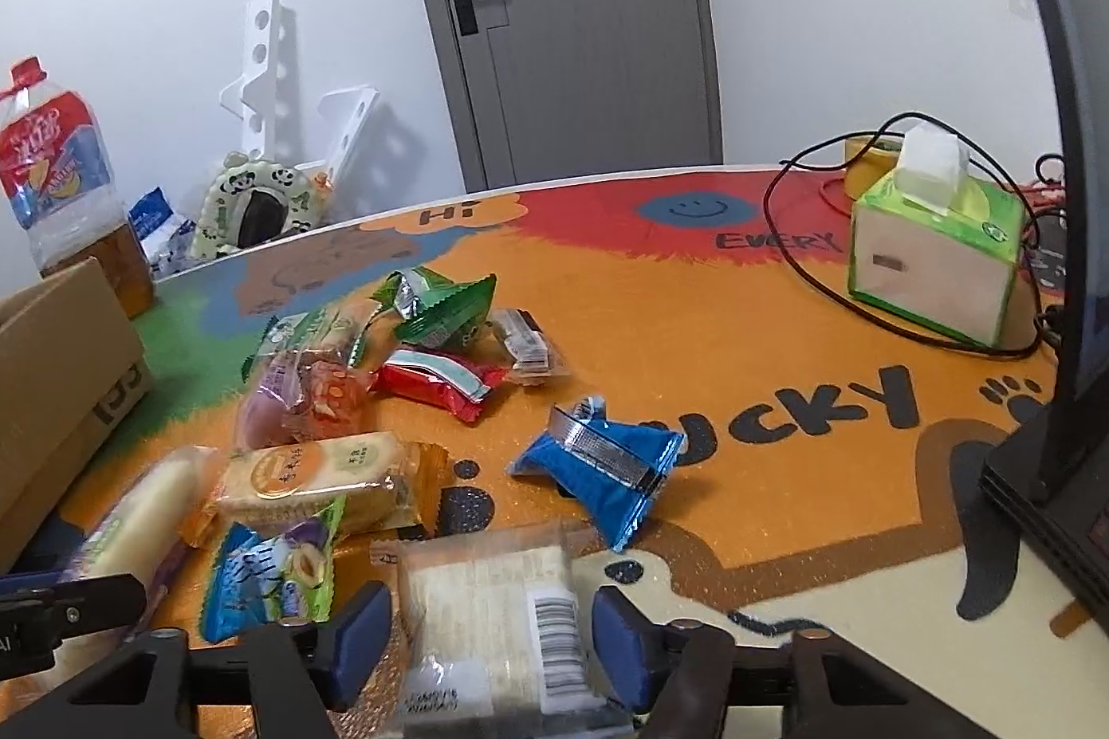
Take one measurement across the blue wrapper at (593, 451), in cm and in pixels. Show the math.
True span ≈ 4.7 cm
Endpoints: (550, 420), (656, 498)
Span in pixels = √((656 - 550)² + (498 - 420)²) = 132 px
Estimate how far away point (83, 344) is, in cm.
29.0
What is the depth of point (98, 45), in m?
1.365
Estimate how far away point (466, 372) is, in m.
0.268
